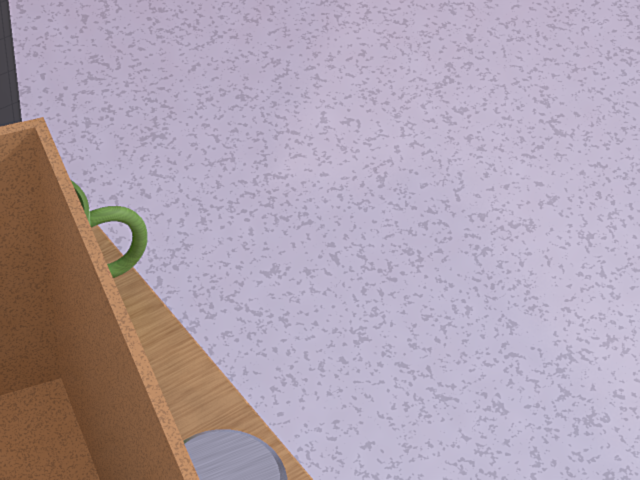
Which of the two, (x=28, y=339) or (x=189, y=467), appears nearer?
(x=189, y=467)

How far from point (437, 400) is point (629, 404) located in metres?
0.270

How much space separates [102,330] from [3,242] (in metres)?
0.120

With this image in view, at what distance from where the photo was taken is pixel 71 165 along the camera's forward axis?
2.367 meters

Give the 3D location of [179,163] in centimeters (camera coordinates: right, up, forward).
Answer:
(-22.0, 12.0, 238.5)

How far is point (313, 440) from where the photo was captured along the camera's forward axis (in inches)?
80.74

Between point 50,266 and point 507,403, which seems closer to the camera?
point 50,266

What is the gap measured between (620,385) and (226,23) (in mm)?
947

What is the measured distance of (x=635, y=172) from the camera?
95.92 inches

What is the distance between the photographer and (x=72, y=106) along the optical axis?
8.056ft

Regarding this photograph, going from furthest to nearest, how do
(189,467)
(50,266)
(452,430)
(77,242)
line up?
1. (452,430)
2. (50,266)
3. (77,242)
4. (189,467)

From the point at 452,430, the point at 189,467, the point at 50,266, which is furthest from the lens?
the point at 452,430

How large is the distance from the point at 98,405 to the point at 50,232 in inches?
3.88

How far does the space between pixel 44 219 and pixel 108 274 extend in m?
0.130

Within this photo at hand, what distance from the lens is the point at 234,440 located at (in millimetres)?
788

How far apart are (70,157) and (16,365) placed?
58.24 inches

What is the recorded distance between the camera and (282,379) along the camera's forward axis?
2.116 m

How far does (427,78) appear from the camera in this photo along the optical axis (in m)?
2.556

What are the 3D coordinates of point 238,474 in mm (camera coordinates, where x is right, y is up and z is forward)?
(-41, -119, 774)

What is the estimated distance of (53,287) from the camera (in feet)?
2.893

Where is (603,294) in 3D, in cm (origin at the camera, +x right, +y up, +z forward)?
(42.0, -8.1, 225.8)

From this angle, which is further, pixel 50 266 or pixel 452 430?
pixel 452 430

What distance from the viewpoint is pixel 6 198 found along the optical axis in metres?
0.822
